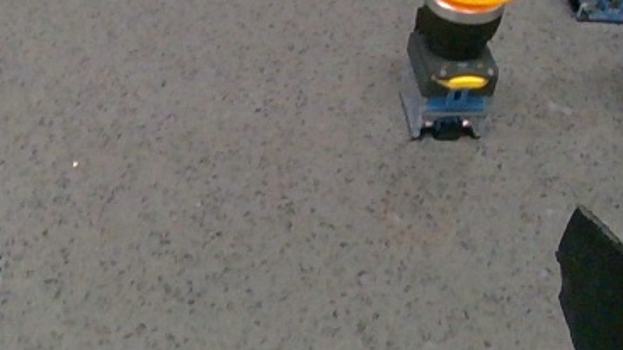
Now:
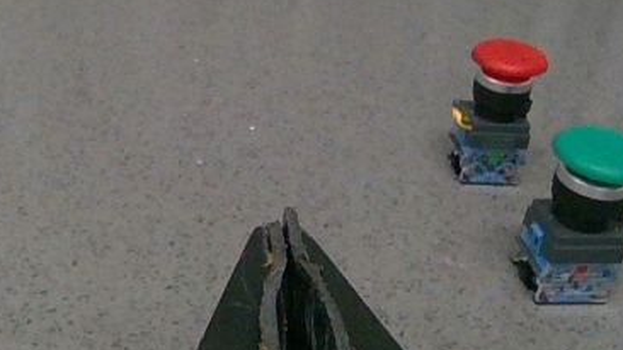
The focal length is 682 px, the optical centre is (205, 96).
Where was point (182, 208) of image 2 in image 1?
[274, 35]
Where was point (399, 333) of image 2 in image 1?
[496, 166]
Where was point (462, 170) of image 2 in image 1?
[580, 6]
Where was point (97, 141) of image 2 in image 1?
out of view
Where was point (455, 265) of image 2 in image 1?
[563, 102]
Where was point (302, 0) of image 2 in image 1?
out of view
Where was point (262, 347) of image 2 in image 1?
on the gripper
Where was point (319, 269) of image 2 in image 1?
on the gripper
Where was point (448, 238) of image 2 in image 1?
[558, 75]
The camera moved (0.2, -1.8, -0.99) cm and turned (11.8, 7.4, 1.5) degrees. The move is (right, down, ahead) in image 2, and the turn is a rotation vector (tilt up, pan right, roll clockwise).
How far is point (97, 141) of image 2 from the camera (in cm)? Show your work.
In image 1: out of view, so can't triangulate
Estimated depth ≈ 41.9 cm
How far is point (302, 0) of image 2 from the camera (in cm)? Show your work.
In image 1: out of view, so can't triangulate
Estimated depth ≈ 64.7 cm
